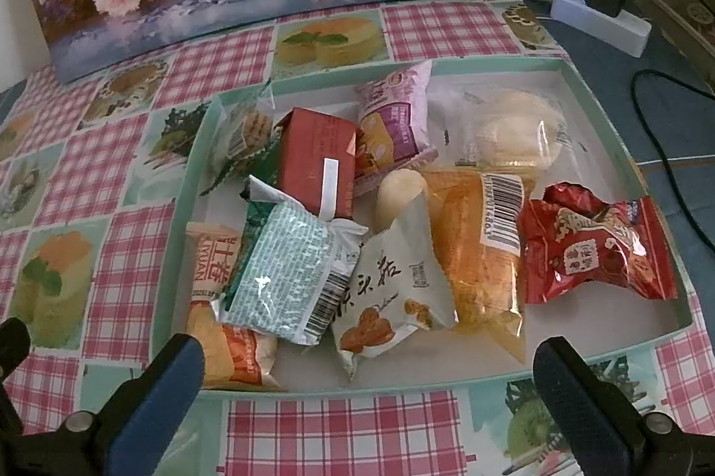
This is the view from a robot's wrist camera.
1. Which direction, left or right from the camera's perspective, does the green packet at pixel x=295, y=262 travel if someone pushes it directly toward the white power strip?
right
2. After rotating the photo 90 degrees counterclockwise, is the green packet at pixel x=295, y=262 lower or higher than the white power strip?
lower
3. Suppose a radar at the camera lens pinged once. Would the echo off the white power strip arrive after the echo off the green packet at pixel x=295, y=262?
yes
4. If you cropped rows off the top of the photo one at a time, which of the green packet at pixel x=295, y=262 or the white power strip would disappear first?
the white power strip
